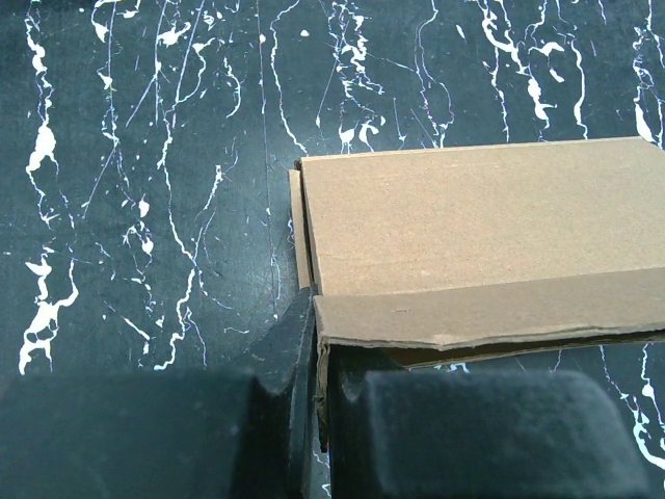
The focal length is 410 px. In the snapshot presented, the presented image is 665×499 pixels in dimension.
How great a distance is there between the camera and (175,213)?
0.23 metres

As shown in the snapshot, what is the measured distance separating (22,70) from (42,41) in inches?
0.85

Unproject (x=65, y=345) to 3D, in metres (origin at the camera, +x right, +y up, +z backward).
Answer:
(-0.135, -0.049, -0.210)

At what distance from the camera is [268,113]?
24.3 centimetres

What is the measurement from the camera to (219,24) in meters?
0.25

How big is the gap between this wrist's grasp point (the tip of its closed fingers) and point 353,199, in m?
0.04

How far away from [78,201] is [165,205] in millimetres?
48

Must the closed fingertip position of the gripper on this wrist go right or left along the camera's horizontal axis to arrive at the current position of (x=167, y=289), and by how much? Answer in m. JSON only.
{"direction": "left", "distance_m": 0.083}

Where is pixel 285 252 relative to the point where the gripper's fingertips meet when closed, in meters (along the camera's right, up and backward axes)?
(-0.020, 0.019, -0.079)

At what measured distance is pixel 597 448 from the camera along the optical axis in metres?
0.03

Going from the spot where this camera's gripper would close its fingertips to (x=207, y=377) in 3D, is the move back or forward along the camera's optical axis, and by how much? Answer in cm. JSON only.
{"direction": "back", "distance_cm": 11.6}

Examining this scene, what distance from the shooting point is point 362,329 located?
0.297 ft

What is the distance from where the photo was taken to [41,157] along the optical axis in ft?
0.75

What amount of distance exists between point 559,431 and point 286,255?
0.20 metres

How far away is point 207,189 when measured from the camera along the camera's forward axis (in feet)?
0.76

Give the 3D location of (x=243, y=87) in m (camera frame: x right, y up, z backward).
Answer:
(-0.049, 0.099, -0.245)

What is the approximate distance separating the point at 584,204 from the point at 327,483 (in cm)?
17.9

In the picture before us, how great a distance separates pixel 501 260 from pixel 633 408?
0.17 meters

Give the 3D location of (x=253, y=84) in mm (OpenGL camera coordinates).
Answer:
(-44, 101, -246)

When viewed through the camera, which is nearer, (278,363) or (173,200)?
(278,363)

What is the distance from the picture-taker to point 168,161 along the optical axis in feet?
0.76

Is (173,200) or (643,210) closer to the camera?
(643,210)

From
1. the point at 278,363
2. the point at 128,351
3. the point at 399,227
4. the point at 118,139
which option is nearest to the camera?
the point at 278,363

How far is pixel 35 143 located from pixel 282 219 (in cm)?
14.7

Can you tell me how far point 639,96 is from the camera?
0.872 ft

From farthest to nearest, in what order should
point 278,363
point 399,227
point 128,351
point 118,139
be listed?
1. point 118,139
2. point 128,351
3. point 399,227
4. point 278,363
